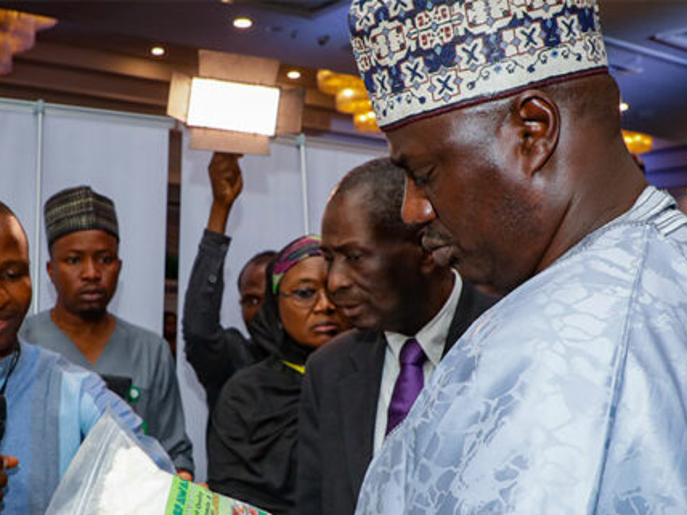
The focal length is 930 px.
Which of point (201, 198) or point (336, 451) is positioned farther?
point (201, 198)

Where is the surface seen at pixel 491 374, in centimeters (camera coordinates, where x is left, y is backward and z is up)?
(-11, -71, -9)

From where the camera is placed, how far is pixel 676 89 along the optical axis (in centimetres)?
611

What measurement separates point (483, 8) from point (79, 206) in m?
2.86

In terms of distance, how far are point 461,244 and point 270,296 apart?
2.45 metres

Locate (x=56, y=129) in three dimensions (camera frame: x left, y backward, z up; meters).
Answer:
(1.22, -3.91, 0.55)

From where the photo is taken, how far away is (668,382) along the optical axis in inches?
27.2

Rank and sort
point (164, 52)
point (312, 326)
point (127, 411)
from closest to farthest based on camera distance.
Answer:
point (127, 411), point (312, 326), point (164, 52)

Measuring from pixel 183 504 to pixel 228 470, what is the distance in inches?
71.8

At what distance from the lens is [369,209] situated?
2.05 m

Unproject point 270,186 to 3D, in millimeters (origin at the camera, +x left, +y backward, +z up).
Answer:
(352, -4458, 341)

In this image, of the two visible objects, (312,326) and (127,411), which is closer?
(127,411)

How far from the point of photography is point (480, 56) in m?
0.84

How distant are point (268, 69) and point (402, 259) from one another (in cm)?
191

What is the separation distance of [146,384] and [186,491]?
94.0 inches

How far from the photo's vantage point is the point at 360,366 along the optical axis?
6.64ft

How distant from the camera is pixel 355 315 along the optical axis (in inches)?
80.5

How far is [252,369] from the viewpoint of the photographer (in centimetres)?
299

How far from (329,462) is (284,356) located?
1.17 meters

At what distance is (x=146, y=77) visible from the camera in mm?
7577

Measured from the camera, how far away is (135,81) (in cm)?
782

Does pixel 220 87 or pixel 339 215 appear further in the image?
pixel 220 87

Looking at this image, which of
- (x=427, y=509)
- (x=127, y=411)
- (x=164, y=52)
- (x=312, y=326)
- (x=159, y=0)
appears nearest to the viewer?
(x=427, y=509)
